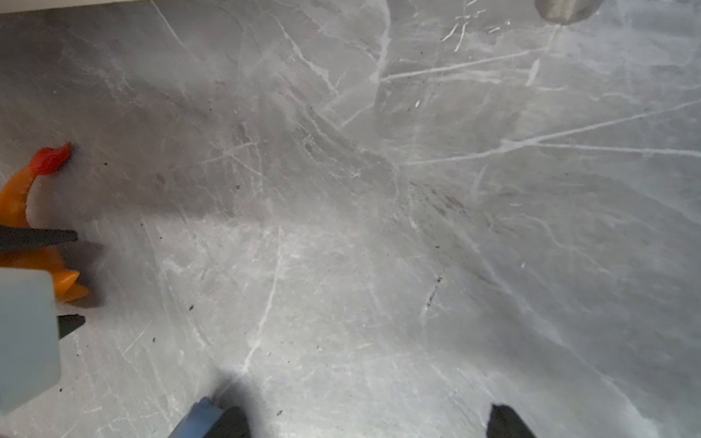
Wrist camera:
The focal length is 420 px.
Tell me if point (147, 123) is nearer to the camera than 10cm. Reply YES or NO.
NO
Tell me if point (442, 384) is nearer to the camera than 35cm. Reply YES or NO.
YES
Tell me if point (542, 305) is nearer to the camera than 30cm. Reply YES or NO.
YES
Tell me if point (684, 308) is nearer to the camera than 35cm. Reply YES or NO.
YES
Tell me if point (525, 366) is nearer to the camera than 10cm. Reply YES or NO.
NO
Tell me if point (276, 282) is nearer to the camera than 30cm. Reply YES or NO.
YES
